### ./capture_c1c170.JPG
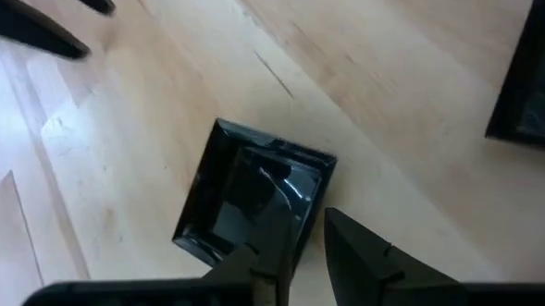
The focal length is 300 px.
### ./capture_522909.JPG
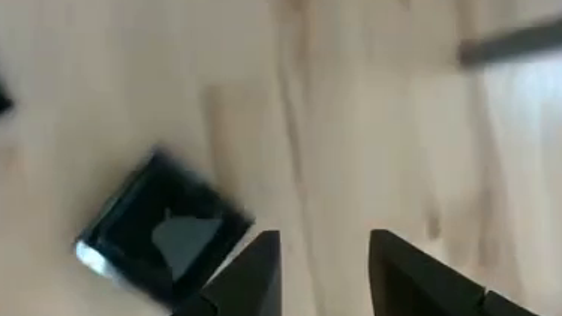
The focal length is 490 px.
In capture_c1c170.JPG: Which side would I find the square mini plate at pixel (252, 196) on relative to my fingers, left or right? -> Going by the photo, left.
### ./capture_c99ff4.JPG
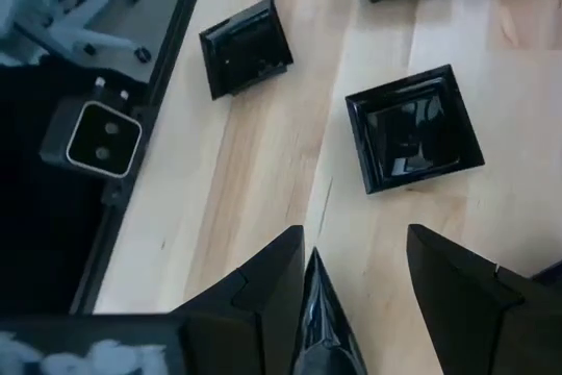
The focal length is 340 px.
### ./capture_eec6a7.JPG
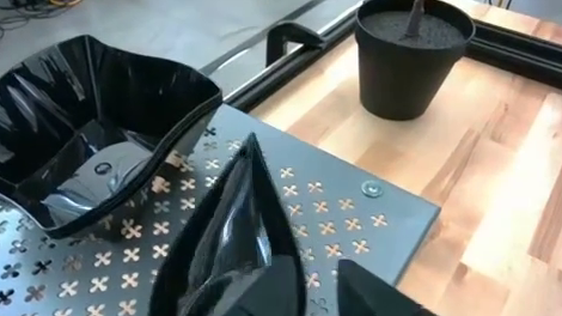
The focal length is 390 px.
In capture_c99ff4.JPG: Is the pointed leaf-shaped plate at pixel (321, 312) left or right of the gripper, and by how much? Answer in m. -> I'd say 0.015 meters left.
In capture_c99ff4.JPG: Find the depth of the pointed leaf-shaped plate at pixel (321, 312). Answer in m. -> I'd say 0.176 meters.
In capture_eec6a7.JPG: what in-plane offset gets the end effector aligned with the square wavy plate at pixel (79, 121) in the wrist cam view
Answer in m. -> Adjust 0.108 meters left and 0.031 meters up.
